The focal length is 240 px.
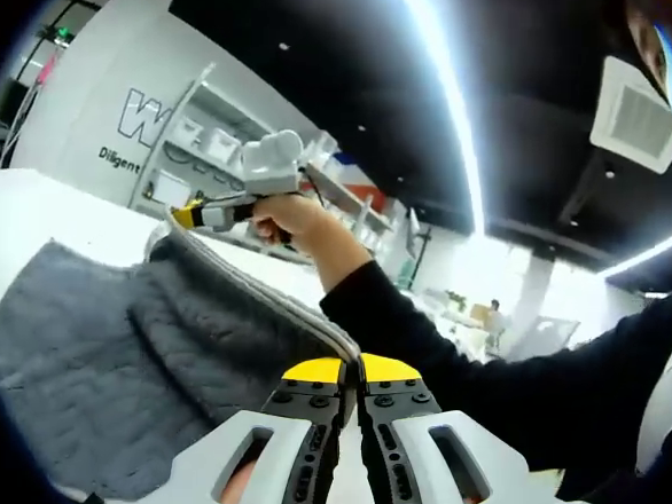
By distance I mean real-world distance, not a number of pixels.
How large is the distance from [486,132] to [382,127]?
1.421 metres

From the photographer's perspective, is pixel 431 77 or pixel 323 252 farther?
pixel 431 77

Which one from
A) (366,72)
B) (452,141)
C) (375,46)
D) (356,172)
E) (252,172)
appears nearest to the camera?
(252,172)

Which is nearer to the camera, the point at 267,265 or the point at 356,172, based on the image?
the point at 267,265

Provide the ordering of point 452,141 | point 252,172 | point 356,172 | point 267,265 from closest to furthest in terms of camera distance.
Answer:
1. point 252,172
2. point 267,265
3. point 452,141
4. point 356,172

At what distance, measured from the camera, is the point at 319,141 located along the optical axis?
2587 millimetres

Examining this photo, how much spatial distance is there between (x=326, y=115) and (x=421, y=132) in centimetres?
135.3

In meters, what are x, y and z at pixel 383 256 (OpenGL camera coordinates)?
(0.926, -0.079, -4.694)

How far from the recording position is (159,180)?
5.386 ft

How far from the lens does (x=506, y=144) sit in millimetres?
2206

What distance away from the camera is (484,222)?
4058 mm

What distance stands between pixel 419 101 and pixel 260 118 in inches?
74.17

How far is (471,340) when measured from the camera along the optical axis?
2.409ft

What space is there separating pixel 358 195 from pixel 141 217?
3.691 m

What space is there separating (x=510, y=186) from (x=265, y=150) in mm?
3868

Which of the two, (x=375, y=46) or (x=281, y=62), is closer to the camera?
(x=375, y=46)

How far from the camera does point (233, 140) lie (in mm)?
1804

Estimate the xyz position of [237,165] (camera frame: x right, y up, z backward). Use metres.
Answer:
(-0.889, 0.772, -1.971)

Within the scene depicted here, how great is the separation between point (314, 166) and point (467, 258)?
370.3cm

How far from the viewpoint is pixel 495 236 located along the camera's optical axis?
4.295 metres

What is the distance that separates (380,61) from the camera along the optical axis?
192.6cm

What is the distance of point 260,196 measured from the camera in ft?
0.942

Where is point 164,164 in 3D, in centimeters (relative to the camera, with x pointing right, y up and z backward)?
(-172.1, 85.8, -186.8)
